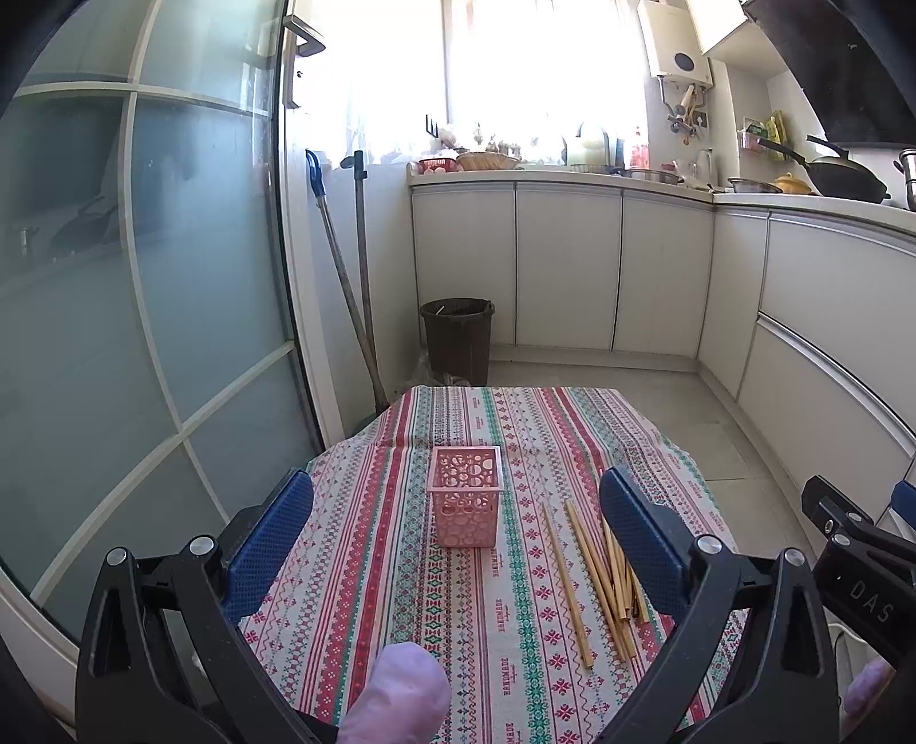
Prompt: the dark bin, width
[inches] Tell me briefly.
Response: Looks like 8.5 inches.

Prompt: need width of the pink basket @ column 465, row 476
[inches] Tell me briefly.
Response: The pink basket @ column 465, row 476: about 2.7 inches.

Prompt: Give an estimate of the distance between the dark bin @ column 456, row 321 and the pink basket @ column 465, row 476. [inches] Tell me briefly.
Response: Just about 29.9 inches.

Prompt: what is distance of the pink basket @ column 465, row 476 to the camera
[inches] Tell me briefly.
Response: Roughly 16.4 inches.

